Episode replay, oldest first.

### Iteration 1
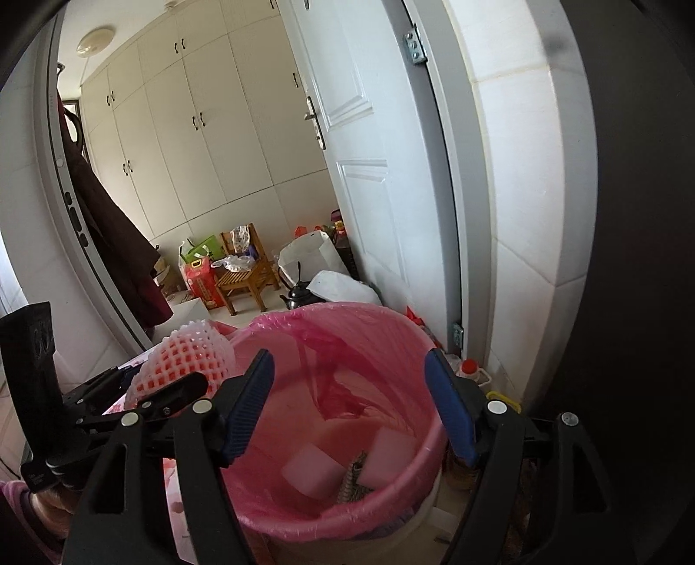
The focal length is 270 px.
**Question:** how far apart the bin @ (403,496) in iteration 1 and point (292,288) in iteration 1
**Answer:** The actual distance between the bin @ (403,496) in iteration 1 and point (292,288) in iteration 1 is close to 142.6 centimetres.

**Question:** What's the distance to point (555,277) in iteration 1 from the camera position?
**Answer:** From the lens, point (555,277) in iteration 1 is about 30.5 centimetres away.


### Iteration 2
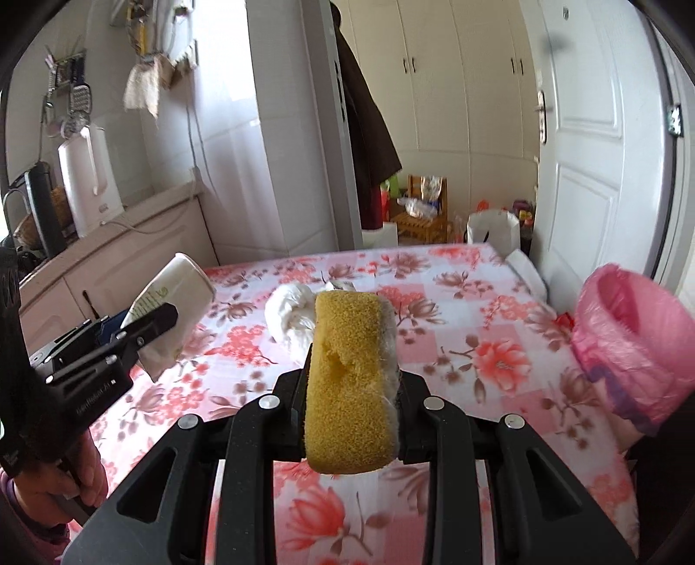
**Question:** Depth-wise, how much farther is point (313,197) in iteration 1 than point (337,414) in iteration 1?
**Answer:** The difference in camera distance, point (313,197) in iteration 1 minus point (337,414) in iteration 1, is 159.2 centimetres.


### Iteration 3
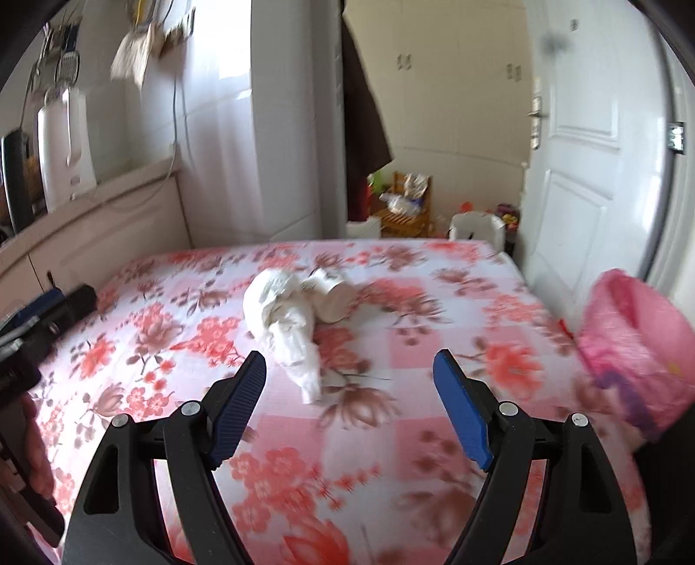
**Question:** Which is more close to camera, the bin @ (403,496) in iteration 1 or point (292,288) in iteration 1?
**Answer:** Of the two, the bin @ (403,496) in iteration 1 and point (292,288) in iteration 1, the one nearest the camera is the bin @ (403,496) in iteration 1.

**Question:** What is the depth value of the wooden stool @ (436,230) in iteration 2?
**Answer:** The wooden stool @ (436,230) in iteration 2 sits 172.7 centimetres from the camera.

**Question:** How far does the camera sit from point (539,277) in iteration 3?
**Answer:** The range from the camera to point (539,277) in iteration 3 is 108.3 centimetres.

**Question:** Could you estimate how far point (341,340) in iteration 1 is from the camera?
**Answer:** Point (341,340) in iteration 1 lies at roughly 31.0 centimetres from the camera.

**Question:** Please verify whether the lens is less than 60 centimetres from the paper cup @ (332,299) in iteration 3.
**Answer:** Yes

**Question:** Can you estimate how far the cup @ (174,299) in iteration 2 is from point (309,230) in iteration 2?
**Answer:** Point (309,230) in iteration 2 and the cup @ (174,299) in iteration 2 sit about 50.0 centimetres from each other.

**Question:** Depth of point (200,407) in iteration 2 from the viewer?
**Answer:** From the lens, point (200,407) in iteration 2 is about 25.6 centimetres away.

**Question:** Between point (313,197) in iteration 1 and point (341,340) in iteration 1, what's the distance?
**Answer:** The estimated distance from point (341,340) in iteration 1 to point (313,197) in iteration 1 is 184.2 centimetres.

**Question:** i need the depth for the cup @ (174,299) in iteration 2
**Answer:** The cup @ (174,299) in iteration 2 is at a depth of 16.6 centimetres.

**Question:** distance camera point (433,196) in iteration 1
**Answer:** In camera coordinates, point (433,196) in iteration 1 has a depth of 56.4 centimetres.

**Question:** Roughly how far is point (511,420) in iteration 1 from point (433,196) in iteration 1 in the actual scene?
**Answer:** The straight-line distance between point (511,420) in iteration 1 and point (433,196) in iteration 1 is 56.8 centimetres.

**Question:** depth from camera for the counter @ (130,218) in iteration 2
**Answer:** Relative to the camera, the counter @ (130,218) in iteration 2 sits at a depth of 46.4 centimetres.

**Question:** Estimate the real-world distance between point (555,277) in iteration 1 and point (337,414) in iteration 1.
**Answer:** The estimated distance from point (337,414) in iteration 1 to point (555,277) in iteration 1 is 38.8 centimetres.

